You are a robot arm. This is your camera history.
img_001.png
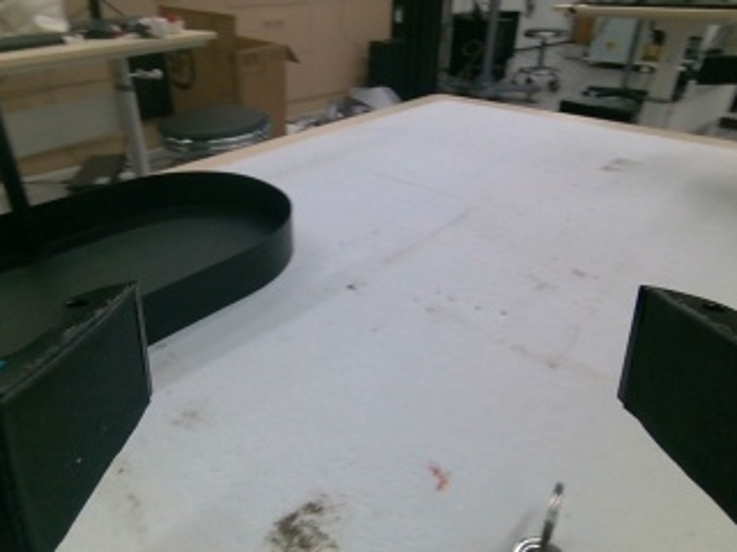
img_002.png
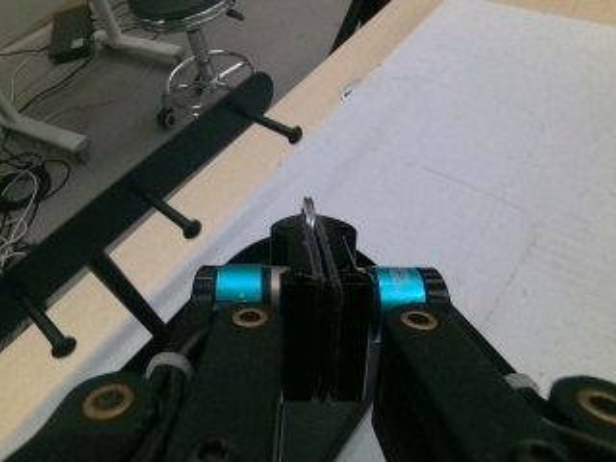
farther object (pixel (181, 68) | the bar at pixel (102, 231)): Pixel (181, 68).
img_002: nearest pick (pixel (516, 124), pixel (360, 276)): Pixel (360, 276).
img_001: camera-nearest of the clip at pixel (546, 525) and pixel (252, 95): The clip at pixel (546, 525).
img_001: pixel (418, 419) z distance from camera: 21.9 cm.
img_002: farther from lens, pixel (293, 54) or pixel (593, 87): Pixel (293, 54).
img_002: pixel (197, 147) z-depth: 20.3 cm.
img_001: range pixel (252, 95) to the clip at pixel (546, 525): 227.9 cm.
